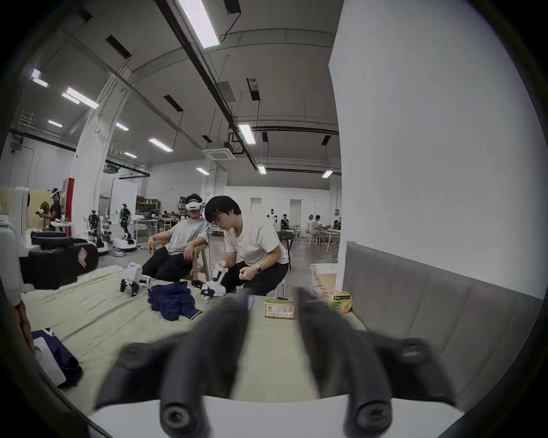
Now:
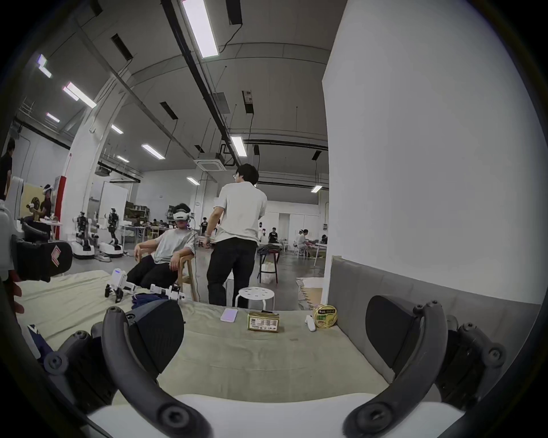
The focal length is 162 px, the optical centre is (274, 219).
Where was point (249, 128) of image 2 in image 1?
[256, 115]
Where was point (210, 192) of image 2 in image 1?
[220, 181]
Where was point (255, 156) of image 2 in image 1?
[264, 143]
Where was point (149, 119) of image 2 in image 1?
[154, 114]
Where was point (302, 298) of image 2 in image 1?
[316, 284]
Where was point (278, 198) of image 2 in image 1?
[289, 184]
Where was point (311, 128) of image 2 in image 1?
[319, 112]
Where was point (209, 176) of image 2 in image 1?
[218, 165]
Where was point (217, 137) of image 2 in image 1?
[225, 126]
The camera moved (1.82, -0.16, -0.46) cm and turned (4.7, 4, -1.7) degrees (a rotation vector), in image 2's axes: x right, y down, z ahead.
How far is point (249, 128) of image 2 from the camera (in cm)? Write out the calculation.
Match in image 1: (256, 115)
Lens distortion: too large to triangulate
Estimated depth ≈ 613.3 cm
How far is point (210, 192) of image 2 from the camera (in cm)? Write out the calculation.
Match in image 1: (220, 181)
Lens distortion: small
Without the rotation = (220, 181) rotated by (-4.7, -4, 1.7) degrees = (209, 192)
Disparity in x = 209 - 210 = -1 px, too small to triangulate
Estimated depth ≈ 895.0 cm
